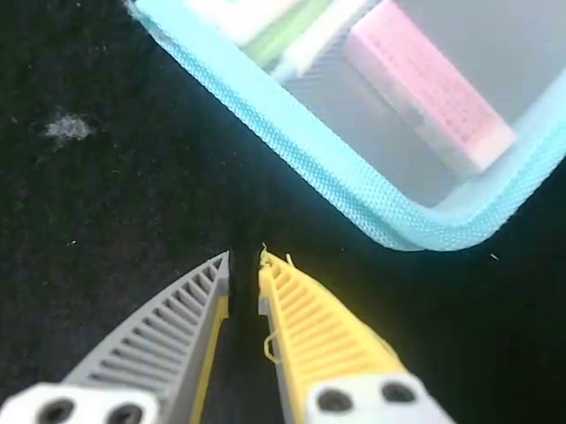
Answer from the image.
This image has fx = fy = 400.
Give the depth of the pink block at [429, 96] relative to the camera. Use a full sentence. From the lens, the pink block at [429, 96] is about 5.4 inches away.
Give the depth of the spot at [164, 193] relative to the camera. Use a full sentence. From the lens, the spot at [164, 193] is about 5.8 inches away.
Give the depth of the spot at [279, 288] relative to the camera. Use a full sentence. From the lens, the spot at [279, 288] is about 4.5 inches away.
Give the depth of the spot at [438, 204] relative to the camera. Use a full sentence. From the lens, the spot at [438, 204] is about 5.5 inches away.
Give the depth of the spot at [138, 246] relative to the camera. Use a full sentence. From the lens, the spot at [138, 246] is about 5.7 inches away.
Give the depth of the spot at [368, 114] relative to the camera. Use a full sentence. From the lens, the spot at [368, 114] is about 5.7 inches away.
